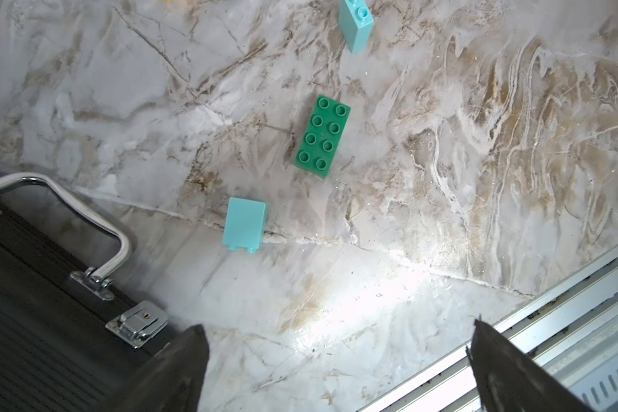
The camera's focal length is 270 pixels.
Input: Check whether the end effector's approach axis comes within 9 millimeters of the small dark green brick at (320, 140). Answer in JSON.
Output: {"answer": false}
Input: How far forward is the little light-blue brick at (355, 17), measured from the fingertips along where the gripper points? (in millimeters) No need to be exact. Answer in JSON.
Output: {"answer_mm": 204}
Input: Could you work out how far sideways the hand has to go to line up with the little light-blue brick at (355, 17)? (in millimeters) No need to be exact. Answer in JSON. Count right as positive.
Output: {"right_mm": 14}
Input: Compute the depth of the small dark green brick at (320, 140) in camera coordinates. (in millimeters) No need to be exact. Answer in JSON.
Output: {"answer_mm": 240}
